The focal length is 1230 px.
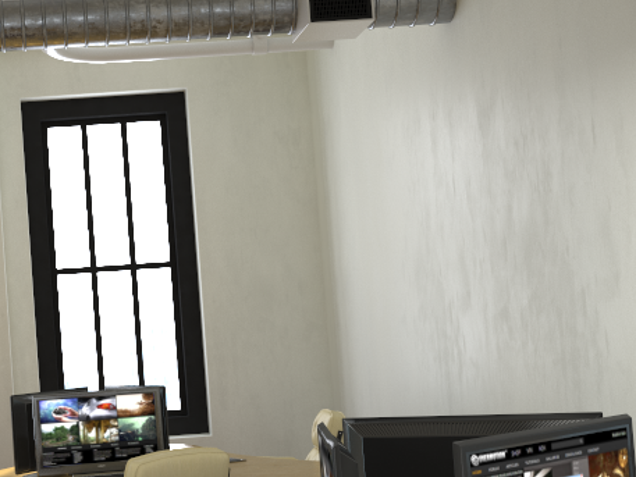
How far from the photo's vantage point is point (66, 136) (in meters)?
19.1

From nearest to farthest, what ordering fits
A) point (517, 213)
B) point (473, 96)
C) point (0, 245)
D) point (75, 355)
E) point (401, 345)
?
point (517, 213), point (473, 96), point (401, 345), point (0, 245), point (75, 355)

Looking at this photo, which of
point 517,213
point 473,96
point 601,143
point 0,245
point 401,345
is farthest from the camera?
point 0,245

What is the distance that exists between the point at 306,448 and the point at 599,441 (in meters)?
8.35

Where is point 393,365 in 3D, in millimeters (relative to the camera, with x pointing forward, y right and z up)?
(9865, 560, -986)

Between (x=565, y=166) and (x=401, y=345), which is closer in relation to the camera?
(x=565, y=166)

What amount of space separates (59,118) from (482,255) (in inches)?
210

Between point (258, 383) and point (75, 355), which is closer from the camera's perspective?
point (258, 383)

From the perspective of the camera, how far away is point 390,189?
968 cm

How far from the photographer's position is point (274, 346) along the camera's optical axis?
38.8 feet

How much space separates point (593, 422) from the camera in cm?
361

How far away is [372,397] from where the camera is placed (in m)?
10.5

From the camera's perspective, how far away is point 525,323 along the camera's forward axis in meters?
7.30

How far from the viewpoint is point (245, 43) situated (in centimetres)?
1090

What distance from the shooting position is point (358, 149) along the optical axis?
1049 cm

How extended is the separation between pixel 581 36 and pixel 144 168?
45.6ft

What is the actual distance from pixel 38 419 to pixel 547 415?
13.9 ft

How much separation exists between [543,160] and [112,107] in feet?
19.3

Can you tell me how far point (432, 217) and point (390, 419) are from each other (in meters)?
4.74

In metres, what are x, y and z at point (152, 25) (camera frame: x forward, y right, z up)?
(7.67, -1.02, 1.32)

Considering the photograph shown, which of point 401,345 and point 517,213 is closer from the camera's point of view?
point 517,213

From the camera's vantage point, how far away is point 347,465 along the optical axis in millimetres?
3301

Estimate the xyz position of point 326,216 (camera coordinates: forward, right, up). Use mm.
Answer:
(11701, 57, 203)
